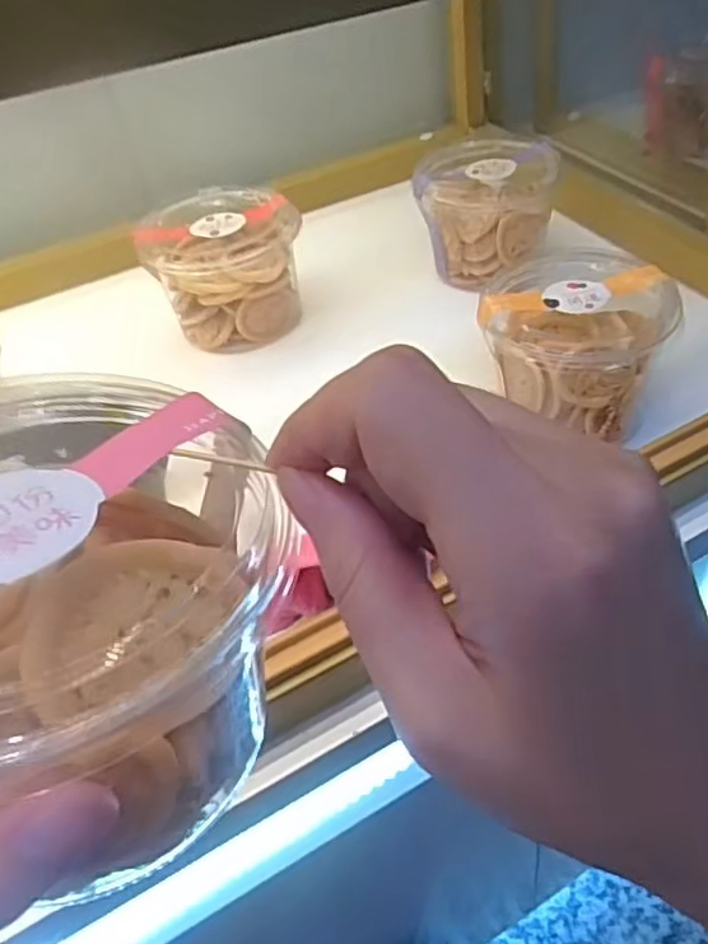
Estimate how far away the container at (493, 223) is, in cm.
60.8
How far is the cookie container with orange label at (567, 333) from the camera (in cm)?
46.2
